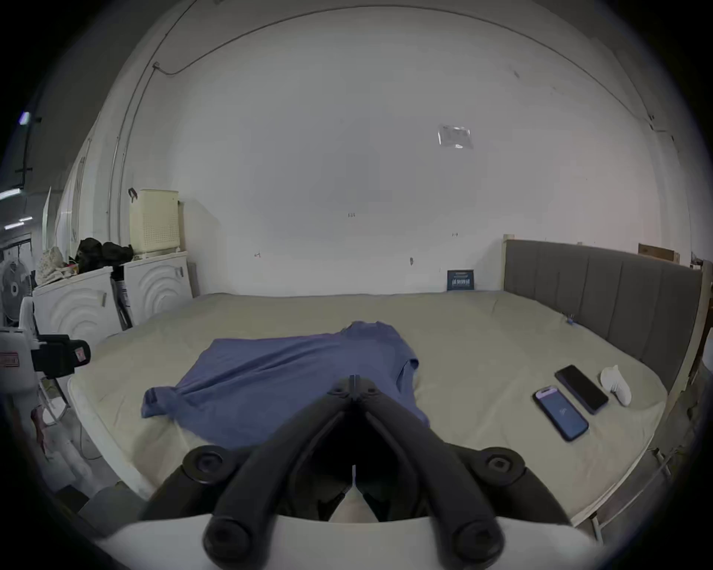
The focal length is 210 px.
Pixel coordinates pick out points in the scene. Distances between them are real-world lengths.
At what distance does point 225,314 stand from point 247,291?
18.92 inches

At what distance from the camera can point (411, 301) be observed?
3.364 feet

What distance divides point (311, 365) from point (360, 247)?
33.16 inches

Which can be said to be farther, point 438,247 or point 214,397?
point 438,247

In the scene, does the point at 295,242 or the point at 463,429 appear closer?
the point at 463,429

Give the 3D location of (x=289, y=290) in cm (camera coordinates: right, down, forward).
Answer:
(-43.2, 3.4, 131.2)

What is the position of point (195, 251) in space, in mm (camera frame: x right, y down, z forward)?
(-1266, -267, 1333)

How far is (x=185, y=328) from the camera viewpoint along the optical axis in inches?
27.65

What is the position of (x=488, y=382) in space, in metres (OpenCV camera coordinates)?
(0.294, 0.216, 0.379)

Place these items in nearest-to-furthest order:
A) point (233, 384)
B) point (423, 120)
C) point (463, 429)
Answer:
point (463, 429), point (233, 384), point (423, 120)

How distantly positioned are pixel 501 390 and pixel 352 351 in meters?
0.385

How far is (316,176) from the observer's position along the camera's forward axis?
1.143m

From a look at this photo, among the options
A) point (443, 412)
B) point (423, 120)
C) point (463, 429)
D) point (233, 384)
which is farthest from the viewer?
point (423, 120)

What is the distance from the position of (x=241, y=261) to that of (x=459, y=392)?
142.8cm

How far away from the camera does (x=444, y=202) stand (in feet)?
3.652

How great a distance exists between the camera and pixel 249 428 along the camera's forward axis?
28.6 centimetres

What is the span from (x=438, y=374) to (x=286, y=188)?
125.6 centimetres

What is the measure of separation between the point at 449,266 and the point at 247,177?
1.420 meters

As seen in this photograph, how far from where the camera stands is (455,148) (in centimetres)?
103.0

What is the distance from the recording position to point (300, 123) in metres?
1.063

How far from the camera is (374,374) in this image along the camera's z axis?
450mm

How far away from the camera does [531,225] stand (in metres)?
1.069

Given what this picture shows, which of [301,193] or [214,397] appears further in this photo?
[301,193]
